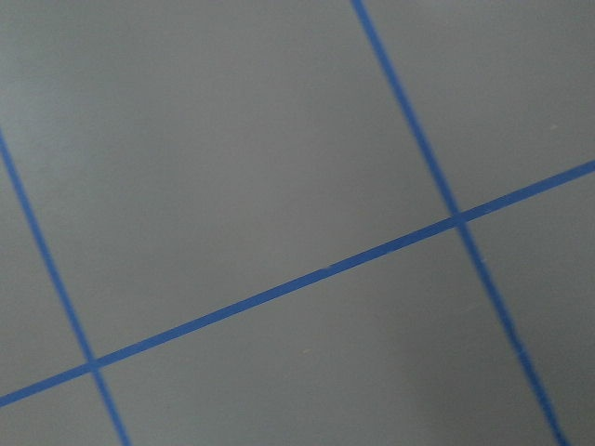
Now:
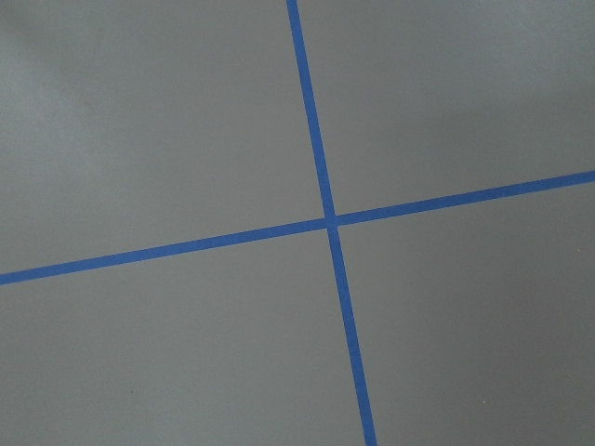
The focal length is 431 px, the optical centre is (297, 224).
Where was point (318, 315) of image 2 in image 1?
[193, 411]
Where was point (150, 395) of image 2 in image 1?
out of view
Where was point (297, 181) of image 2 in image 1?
[144, 299]
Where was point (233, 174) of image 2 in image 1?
[88, 306]
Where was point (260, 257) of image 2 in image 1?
[132, 374]
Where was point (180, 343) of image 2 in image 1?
out of view
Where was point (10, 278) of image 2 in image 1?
out of view
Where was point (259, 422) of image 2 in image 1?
out of view
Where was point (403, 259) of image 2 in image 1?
[252, 346]
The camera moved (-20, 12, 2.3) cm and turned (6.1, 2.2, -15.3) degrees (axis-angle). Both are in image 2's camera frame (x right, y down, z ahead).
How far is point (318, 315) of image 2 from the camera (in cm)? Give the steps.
Same point in image 1: (193, 411)
Lens distortion: small
With the camera's turn undone = (193, 411) rotated by (-6.1, -2.2, 15.3) degrees = (115, 431)
Parallax in x = 115 − 318 = -203 px
Pixels from centre = 115 − 297 = -182 px
Depth = (focal length × move right − pixels from centre × move ahead) ÷ parallax = (431 × (-20) − (-182) × 2.3) ÷ (-203) = (-8620 − (-418.6)) ÷ (-203) = -8201.4 ÷ (-203) = 40.4 cm
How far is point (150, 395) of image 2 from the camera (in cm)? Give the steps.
Same point in image 1: out of view, so can't triangulate
Depth ≈ 40.3 cm
